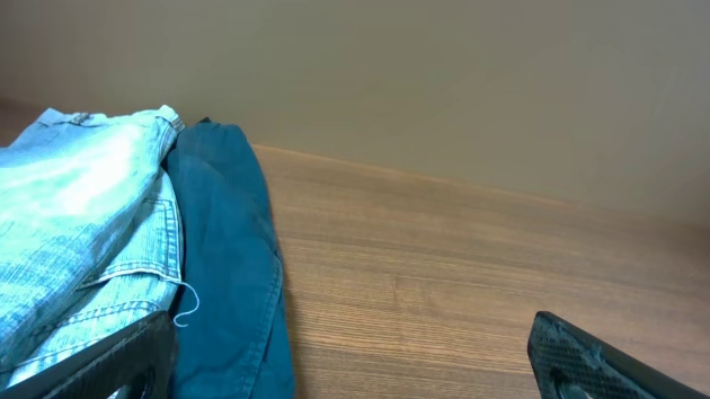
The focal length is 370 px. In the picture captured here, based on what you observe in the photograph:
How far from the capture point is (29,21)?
0.513 metres

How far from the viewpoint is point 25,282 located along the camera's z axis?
20.2 cm

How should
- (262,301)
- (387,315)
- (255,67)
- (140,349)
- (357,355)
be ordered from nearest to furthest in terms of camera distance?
1. (140,349)
2. (262,301)
3. (357,355)
4. (387,315)
5. (255,67)

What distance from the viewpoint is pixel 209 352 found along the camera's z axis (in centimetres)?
21.9

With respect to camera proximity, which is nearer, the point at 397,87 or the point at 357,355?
the point at 357,355

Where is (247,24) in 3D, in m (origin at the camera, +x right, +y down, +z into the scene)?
(-0.152, -0.247, 0.513)

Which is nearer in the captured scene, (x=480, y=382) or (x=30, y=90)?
(x=480, y=382)

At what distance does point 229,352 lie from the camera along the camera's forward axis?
22.3cm

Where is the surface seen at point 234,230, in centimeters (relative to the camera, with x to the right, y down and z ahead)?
(-10.1, 2.6, 30.9)

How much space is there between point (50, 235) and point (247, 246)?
0.127 meters

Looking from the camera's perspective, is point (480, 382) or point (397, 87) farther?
point (397, 87)

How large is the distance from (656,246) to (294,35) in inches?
25.81

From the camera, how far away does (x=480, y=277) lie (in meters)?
0.417

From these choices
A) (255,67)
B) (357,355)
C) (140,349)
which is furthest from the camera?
(255,67)

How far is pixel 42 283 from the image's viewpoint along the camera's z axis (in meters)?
0.205

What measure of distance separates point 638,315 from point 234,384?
45.0 centimetres

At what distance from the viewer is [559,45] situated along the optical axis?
0.525 m

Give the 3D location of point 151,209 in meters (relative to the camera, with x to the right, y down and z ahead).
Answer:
(-0.175, 0.008, 0.314)

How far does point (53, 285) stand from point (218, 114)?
42.5 cm

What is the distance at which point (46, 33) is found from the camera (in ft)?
1.706

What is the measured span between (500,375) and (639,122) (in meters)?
0.520

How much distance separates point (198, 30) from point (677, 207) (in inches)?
34.75

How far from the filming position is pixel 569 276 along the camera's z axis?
458 millimetres
